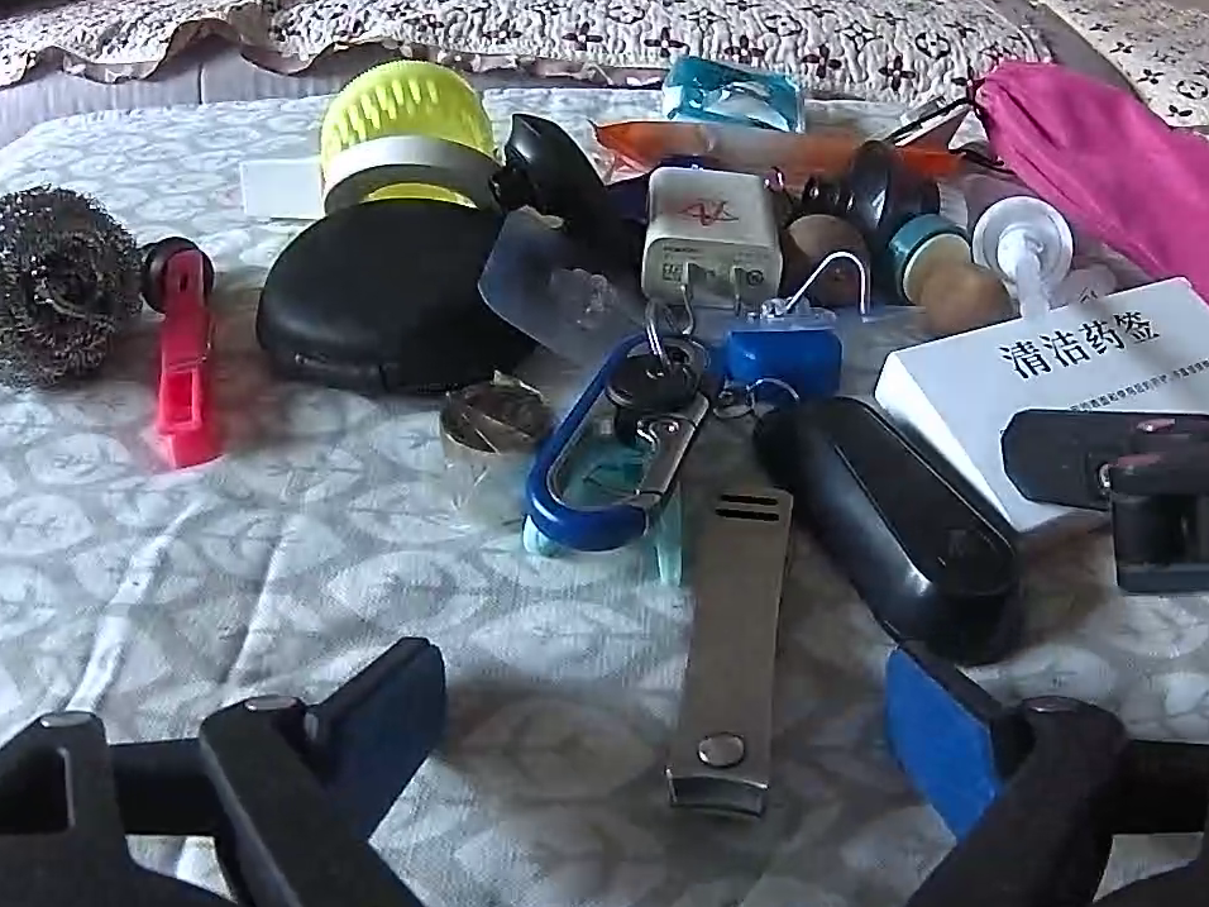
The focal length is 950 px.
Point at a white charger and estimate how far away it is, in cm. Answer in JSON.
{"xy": [708, 249], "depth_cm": 22.4}
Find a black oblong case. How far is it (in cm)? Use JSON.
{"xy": [933, 563], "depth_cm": 14.8}
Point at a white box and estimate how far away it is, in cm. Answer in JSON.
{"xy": [1151, 347], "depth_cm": 20.3}
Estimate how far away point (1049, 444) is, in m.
0.157
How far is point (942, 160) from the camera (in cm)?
26.6
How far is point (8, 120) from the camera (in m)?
0.669
